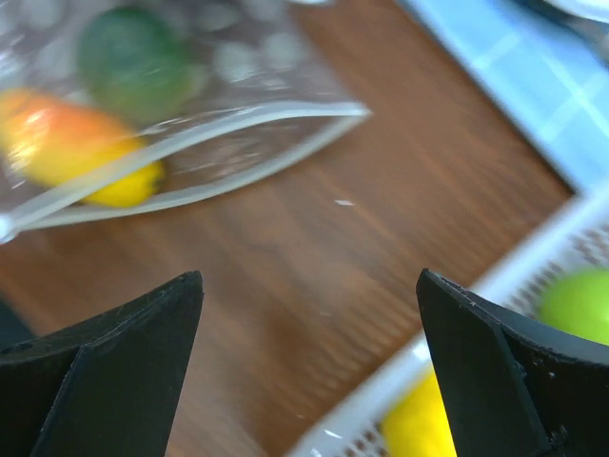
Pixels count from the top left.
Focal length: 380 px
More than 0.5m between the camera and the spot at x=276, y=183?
Nope.
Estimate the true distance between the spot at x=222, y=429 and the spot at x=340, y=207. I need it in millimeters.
189
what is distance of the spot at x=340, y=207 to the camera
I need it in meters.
0.300
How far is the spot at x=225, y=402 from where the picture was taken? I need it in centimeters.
27.3
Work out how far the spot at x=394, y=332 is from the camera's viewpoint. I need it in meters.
0.295
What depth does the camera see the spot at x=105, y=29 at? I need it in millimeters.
254
